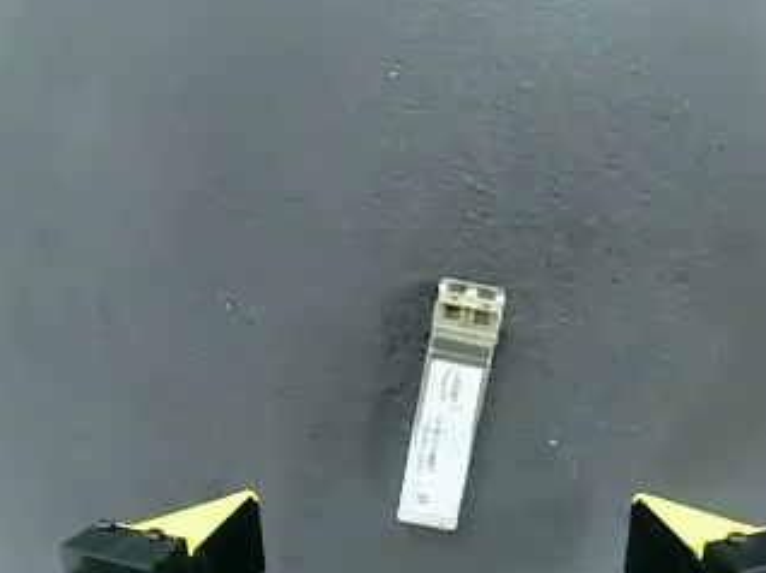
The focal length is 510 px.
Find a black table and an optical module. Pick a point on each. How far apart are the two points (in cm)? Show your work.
Black table: at (610, 90), depth ≈ 10.8 cm
Optical module: at (451, 408), depth ≈ 10.7 cm
Offset across the image ≈ 8.3 cm
Depth offset = 10.8 - 10.7 = 0.1 cm
Straight-line distance = √(offset across the image² + depth offset²) = √(8.3² + 0.1²) = 8.3 cm
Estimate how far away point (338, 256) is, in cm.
11.1
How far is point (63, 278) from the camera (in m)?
0.114
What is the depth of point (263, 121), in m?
0.111
